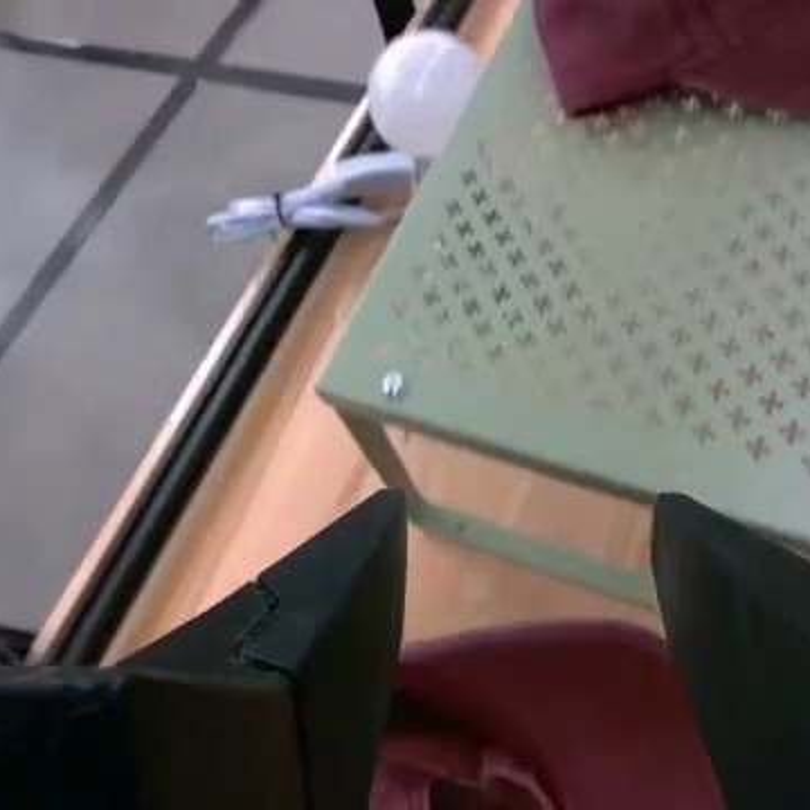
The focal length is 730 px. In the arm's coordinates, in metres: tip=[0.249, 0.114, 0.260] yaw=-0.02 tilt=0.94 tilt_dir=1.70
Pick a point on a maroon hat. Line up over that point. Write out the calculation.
Maroon hat: pixel (525, 718)
Spot straight below the gripper: (599, 759)
Gap right in the image ≈ -0.029 m
Gap up in the image ≈ 0.015 m
Image right, in the arm's axes = (cos(yaw), sin(yaw)) = (cos(-0.02), sin(-0.02)) = (1.000, -0.020)
Image up, in the arm's axes = (-sin(yaw), cos(yaw)) = (0.020, 1.000)
Move = gap right × image right + gap up × image up = -0.029 × (1.000, -0.020) + 0.015 × (0.020, 1.000) = (-0.029, 0.016) m
Target = tip + move = (0.249, 0.114) + (-0.029, 0.016) = (0.220, 0.130) m
Distance to move = √((-0.029)² + 0.016²) = 0.033 m
Already lined up (within 0.02 m)? 0.033 ≥ 0.02, so no
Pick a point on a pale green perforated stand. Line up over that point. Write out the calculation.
Pale green perforated stand: pixel (797, 316)
Spot straight below the gripper: (599, 759)
Gap right in the image ≈ 0.079 m
Gap up in the image ≈ 0.108 m
Image right, in the arm's axes = (cos(yaw), sin(yaw)) = (cos(-0.02), sin(-0.02)) = (1.000, -0.020)
Image up, in the arm's axes = (-sin(yaw), cos(yaw)) = (0.020, 1.000)
Move = gap right × image right + gap up × image up = 0.079 × (1.000, -0.020) + 0.108 × (0.020, 1.000) = (0.081, 0.106) m
Target = tip + move = (0.249, 0.114) + (0.081, 0.106) = (0.330, 0.220) m
Distance to move = √(0.081² + 0.106²) = 0.133 m
Already lined up (within 0.02 m)? 0.133 ≥ 0.02, so no
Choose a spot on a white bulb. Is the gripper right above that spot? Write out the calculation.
White bulb: pixel (424, 84)
Spot straight below the gripper: (599, 759)
Gap right in the image ≈ -0.048 m
Gap up in the image ≈ 0.265 m
Image right, in the arm's axes = (cos(yaw), sin(yaw)) = (cos(-0.02), sin(-0.02)) = (1.000, -0.020)
Image up, in the arm's axes = (-sin(yaw), cos(yaw)) = (0.020, 1.000)
Move = gap right × image right + gap up × image up = -0.048 × (1.000, -0.020) + 0.265 × (0.020, 1.000) = (-0.043, 0.266) m
Target = tip + move = (0.249, 0.114) + (-0.043, 0.266) = (0.206, 0.380) m
Distance to move = √((-0.043)² + 0.266²) = 0.269 m
Lined up (within 0.02 m)? 0.269 ≥ 0.02, so no
